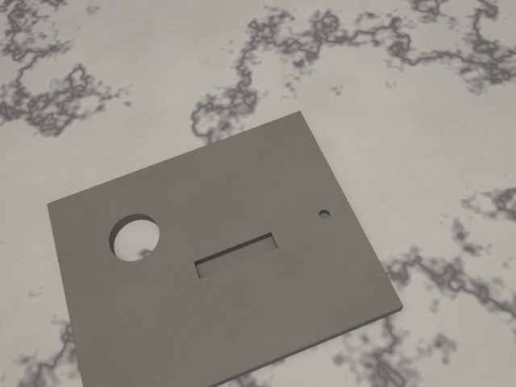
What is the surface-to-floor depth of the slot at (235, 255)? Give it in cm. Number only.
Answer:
0.7
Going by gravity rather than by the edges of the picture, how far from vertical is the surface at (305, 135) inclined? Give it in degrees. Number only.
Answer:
90
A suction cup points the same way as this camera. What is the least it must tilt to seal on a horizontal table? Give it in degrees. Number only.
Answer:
28
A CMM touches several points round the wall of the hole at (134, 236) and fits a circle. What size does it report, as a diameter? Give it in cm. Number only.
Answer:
3.2
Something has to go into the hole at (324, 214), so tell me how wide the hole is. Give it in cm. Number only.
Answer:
0.7
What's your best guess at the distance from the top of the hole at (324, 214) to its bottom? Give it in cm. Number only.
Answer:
0.5
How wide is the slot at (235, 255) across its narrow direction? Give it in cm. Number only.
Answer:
1.1
